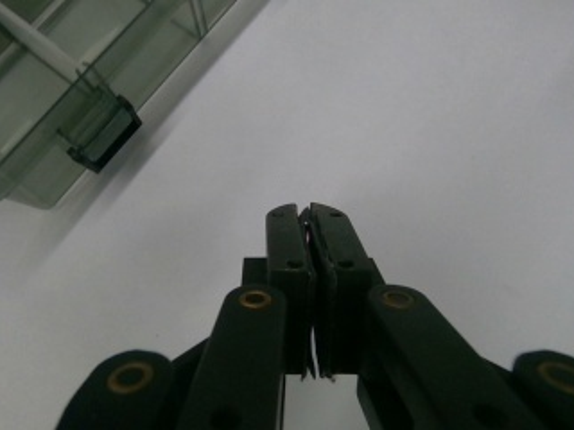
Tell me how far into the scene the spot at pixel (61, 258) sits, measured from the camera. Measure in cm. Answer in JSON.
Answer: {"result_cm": 14.5}
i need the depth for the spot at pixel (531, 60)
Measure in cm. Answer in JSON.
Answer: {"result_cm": 16.9}
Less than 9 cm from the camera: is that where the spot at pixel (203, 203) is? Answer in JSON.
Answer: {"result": false}
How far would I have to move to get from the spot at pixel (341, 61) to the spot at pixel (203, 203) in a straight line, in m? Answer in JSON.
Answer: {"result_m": 0.083}
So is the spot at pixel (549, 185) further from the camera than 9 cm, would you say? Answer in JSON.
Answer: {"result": true}
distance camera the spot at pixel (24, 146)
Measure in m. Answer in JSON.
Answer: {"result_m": 0.112}
